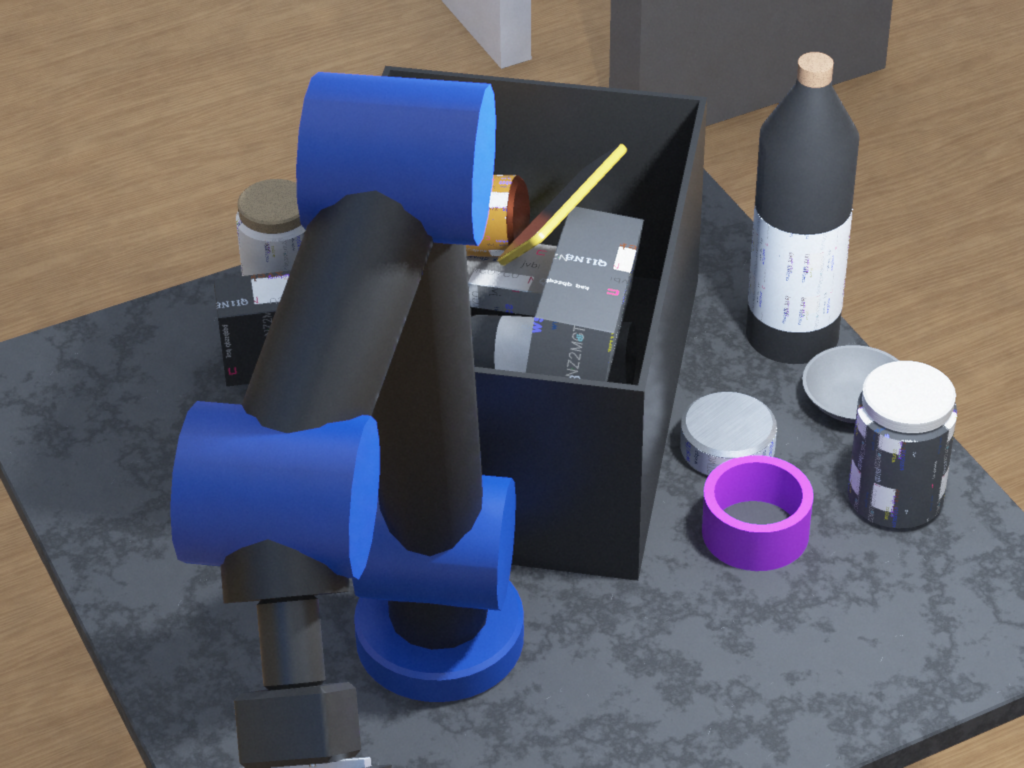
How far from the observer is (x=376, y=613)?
2032 mm

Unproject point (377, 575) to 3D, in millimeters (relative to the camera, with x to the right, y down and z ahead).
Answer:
(-105, 150, 1935)

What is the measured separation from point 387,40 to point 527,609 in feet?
6.525

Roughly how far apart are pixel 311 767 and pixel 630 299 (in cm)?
88.7

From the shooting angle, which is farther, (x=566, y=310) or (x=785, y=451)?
(x=785, y=451)

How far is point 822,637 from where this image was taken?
205.3 centimetres

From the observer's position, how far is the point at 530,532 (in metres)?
2.087

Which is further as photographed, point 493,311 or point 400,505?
point 493,311

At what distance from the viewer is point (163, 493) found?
86.13 inches

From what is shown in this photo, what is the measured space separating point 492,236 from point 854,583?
44.7cm

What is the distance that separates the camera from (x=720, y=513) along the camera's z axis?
2.094 metres

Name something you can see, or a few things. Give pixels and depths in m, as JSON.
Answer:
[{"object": "phone", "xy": [561, 205], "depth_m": 2.152}, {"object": "jar", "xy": [902, 444], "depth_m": 2.070}]

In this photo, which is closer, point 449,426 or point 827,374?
point 449,426

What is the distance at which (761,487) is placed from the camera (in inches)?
85.01

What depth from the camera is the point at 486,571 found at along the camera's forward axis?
1.919 meters

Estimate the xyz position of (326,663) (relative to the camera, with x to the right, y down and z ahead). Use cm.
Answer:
(-15.3, 23.1, 203.9)

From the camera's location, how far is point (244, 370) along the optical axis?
2.279 meters

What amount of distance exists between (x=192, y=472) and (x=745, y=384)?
0.838 m
